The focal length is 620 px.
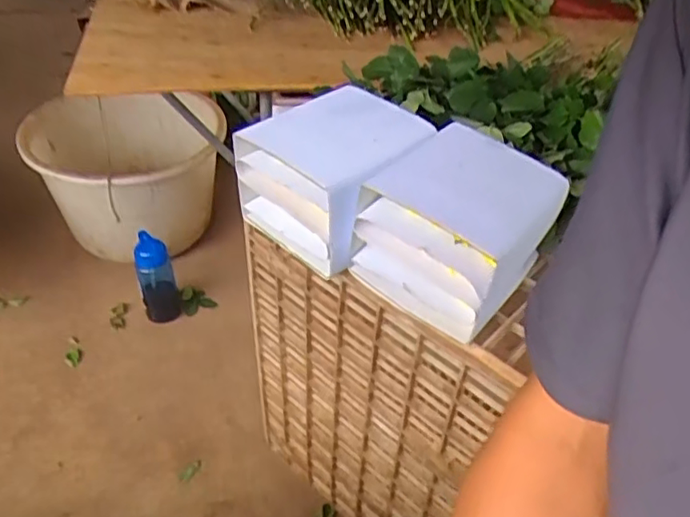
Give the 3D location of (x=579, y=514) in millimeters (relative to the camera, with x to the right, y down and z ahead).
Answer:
(128, 139, 335)

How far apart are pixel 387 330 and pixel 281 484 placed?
2.235 feet

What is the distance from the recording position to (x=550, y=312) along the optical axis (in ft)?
1.110

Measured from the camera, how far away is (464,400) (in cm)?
80.8

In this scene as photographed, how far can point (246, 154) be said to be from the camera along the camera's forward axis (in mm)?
839

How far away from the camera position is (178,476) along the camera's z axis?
4.562 feet

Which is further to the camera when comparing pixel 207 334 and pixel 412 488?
pixel 207 334

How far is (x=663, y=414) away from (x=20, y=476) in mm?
1503

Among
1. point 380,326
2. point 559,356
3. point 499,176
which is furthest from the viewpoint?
point 380,326

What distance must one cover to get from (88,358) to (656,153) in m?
1.653

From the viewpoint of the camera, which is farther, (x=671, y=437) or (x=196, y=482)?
(x=196, y=482)

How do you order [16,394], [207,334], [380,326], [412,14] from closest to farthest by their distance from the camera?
1. [380,326]
2. [412,14]
3. [16,394]
4. [207,334]

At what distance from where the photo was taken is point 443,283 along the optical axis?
0.723 m

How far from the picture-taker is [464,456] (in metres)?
0.853

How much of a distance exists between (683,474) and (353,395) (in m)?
0.767

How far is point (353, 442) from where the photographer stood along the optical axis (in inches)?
43.27

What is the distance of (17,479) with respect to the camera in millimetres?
1404

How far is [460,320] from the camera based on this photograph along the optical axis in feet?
2.391

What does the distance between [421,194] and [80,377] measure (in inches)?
48.63

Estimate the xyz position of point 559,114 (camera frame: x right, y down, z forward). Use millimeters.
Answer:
(301, -203, 865)

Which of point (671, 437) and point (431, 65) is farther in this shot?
point (431, 65)

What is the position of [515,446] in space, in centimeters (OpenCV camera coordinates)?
(9.5, 10.6, 34.6)

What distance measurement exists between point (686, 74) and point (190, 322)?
5.392ft
